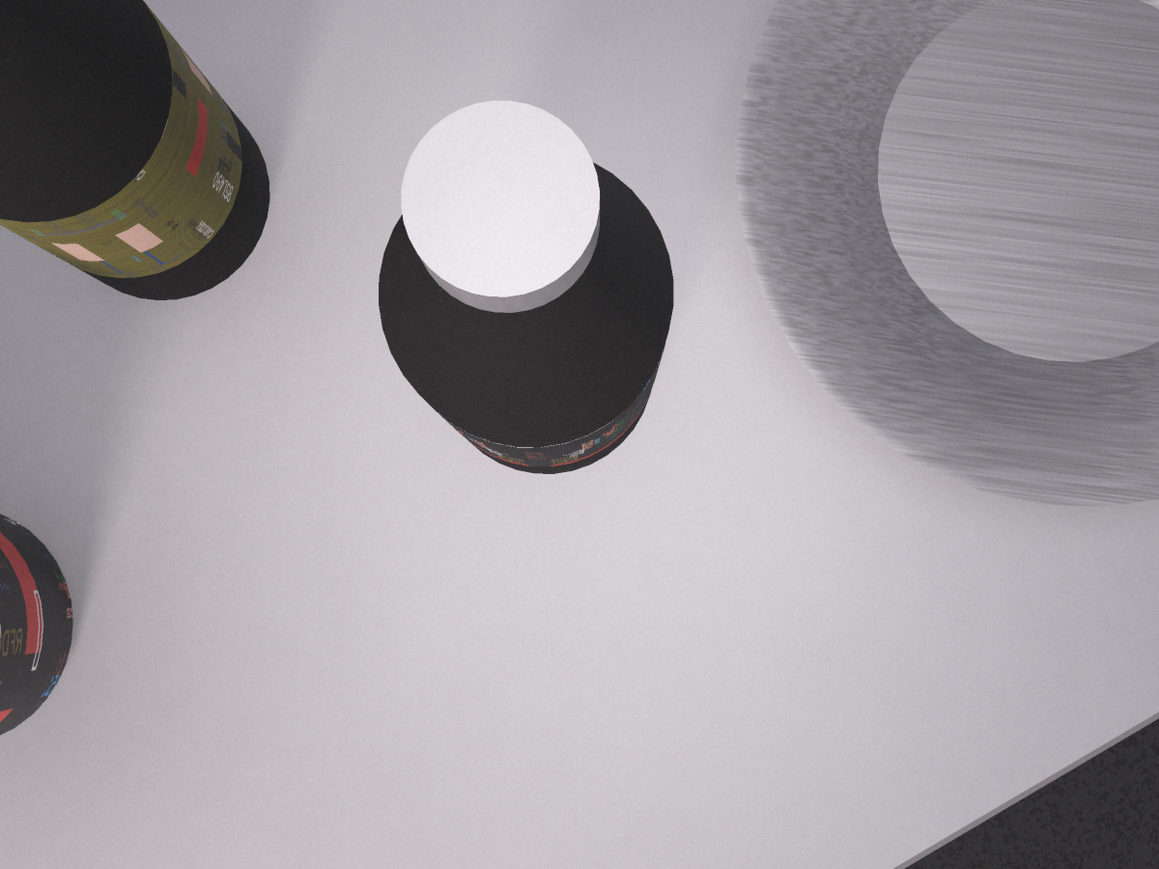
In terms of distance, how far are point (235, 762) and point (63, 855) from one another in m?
0.054

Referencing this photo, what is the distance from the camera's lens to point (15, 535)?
18.74 inches

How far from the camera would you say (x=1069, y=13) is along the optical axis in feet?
1.643

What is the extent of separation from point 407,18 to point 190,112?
0.117 meters

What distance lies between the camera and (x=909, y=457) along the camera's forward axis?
1.577ft

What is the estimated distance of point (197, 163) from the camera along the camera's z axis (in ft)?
1.379

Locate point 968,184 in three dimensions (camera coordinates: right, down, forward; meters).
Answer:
(0.108, -0.070, 0.498)

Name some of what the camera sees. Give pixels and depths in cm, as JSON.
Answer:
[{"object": "bottle", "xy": [524, 289], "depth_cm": 26.8}]

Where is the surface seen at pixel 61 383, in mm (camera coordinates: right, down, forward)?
(-145, -14, 501)

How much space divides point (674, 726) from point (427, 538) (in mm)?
86

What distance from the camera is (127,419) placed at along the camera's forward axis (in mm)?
500

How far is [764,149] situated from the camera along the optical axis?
488 millimetres

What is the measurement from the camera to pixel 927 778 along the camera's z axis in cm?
49.0

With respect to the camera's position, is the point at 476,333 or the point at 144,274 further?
the point at 144,274

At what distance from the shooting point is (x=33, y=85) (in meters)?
0.339

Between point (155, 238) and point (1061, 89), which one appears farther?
point (1061, 89)

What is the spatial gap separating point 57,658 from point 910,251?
0.847 feet
